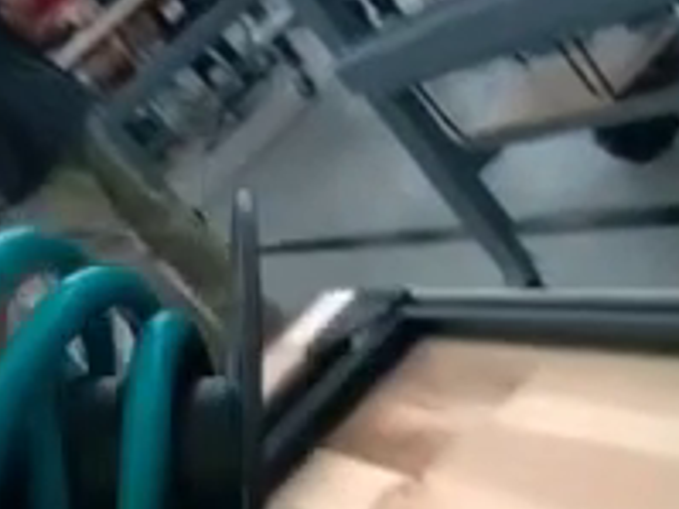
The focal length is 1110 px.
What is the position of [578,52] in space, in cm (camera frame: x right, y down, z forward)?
(40.0, -34.2, 205.4)

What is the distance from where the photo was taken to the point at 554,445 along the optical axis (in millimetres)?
528

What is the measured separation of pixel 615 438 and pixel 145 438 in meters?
0.432

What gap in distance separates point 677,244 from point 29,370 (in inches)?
88.82

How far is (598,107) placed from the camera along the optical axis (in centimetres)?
186.3

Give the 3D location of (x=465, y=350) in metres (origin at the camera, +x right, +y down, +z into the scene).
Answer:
(0.071, 0.058, 0.668)

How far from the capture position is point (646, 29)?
1.912m

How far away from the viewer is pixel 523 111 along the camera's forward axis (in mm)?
2086

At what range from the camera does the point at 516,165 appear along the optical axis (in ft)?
10.268

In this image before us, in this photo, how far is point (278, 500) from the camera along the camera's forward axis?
65.6cm

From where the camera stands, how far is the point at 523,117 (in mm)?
2073

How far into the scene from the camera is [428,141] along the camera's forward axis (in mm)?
2203

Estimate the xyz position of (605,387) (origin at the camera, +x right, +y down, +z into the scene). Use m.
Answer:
(0.122, 0.064, 0.540)

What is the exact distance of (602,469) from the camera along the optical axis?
19.30 inches
